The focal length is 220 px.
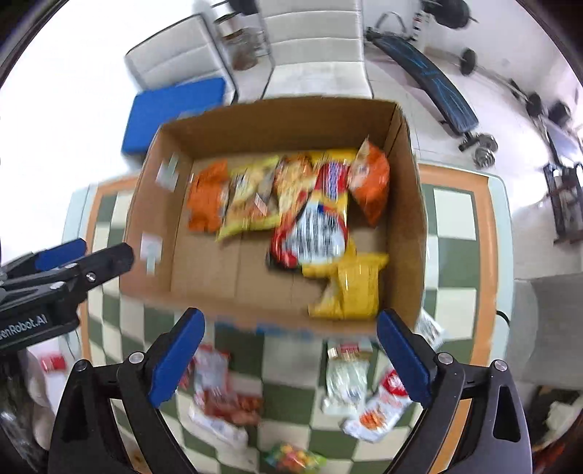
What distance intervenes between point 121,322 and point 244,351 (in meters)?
0.339

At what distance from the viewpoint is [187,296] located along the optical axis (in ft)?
1.165

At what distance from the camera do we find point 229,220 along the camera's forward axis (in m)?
0.352

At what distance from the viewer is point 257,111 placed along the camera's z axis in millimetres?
283

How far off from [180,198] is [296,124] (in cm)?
25.8

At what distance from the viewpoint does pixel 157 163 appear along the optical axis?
1.066ft

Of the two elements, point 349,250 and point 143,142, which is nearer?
point 349,250

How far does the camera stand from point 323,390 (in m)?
0.309

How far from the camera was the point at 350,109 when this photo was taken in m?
0.260

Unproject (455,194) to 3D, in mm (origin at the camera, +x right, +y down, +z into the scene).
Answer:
(299, -98, 311)

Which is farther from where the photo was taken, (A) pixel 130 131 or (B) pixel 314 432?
(A) pixel 130 131

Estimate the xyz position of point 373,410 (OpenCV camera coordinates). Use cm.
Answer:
(14.0, 26.5, 27.9)

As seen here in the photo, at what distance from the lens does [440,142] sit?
3.276 ft

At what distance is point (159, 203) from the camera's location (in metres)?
0.346

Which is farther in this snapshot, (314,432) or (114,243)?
(114,243)

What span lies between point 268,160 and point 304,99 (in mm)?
143

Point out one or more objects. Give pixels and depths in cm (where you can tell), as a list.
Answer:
- weight bench (430, 84): 89.5 cm
- orange bag (208, 201): 36.6 cm
- red-and-yellow noodle pack (321, 226): 29.6 cm
- cardboard box (233, 274): 36.1 cm
- yellow bag (350, 288): 27.3 cm
- colourful candy bag (292, 456)

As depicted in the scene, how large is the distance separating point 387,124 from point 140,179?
39.9 centimetres
